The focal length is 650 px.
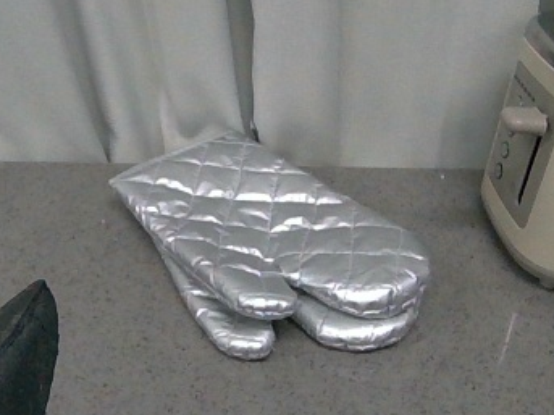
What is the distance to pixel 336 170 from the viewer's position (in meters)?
0.678

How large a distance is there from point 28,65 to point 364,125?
33.7cm

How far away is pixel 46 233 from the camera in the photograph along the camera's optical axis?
57.3 centimetres

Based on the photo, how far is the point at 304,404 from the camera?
1.426 feet

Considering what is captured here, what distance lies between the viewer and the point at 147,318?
1.618 feet

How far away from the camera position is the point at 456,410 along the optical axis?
0.435 meters

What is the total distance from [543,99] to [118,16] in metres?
0.377

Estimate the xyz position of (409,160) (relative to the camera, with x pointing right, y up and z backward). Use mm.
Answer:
(139, 50, -681)

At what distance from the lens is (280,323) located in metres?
0.495

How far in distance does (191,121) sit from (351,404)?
33.1 centimetres

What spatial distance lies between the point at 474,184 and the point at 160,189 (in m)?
0.320

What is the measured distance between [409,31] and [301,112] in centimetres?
12.8

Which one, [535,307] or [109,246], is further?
[109,246]

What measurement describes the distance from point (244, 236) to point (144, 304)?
0.096 meters

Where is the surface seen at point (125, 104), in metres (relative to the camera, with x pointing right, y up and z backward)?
(-0.154, 0.105, -0.645)

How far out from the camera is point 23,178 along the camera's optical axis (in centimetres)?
64.3

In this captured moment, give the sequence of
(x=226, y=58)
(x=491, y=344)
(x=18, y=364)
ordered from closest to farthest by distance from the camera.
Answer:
1. (x=18, y=364)
2. (x=491, y=344)
3. (x=226, y=58)

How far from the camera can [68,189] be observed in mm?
630

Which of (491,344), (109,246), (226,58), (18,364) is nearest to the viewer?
(18,364)

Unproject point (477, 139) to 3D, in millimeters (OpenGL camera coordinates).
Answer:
(204, 70, -660)

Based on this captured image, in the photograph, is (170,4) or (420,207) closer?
(170,4)

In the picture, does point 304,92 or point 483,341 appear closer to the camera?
point 483,341

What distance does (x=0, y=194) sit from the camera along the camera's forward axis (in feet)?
2.023
